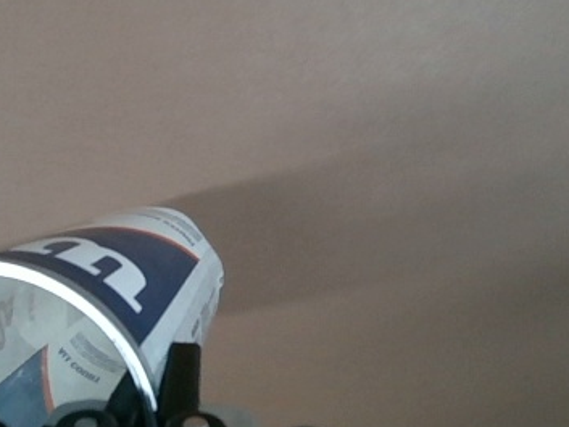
What's the straight distance from the spot at (5,371) over to point (84,20)? Report lengths in centimeters.
=> 22.0
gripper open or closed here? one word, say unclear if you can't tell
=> Unclear
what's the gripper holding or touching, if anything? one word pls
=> Cylinder
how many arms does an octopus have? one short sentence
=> An octopus has eight arms.
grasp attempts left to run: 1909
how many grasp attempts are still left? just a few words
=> 1909 grasp attempts
Judge whether point (226,406) lies more than 80 cm away from the camera. Return a boolean.
=> False
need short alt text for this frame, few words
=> Printed cylinder near black gripper
If I'm looking through this camera, how far away is the spot at (5,371)? Report lengths in centimeters.
=> 19.4
